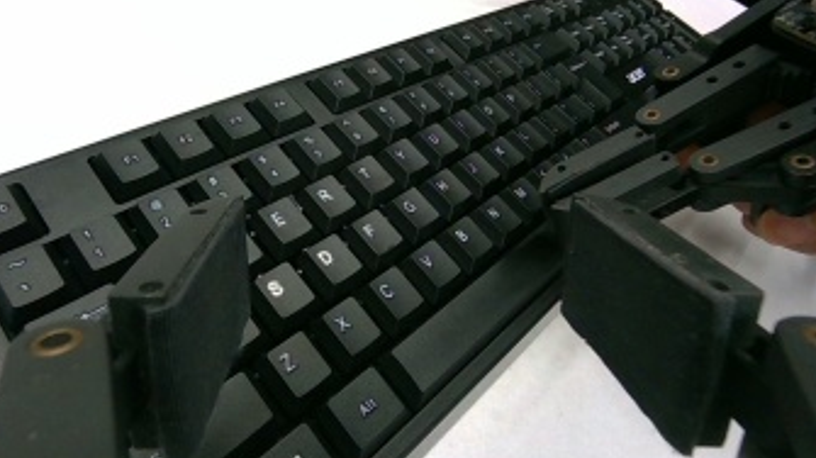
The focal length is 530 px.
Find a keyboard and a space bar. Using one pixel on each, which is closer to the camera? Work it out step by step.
Keyboard: pixel (386, 154), depth ≈ 19.6 cm
Space bar: pixel (454, 334), depth ≈ 16.0 cm
Depths: 16.0 < 19.6
Answer: space bar
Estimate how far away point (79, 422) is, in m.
0.054
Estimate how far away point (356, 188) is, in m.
0.183
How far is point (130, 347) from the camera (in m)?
0.069
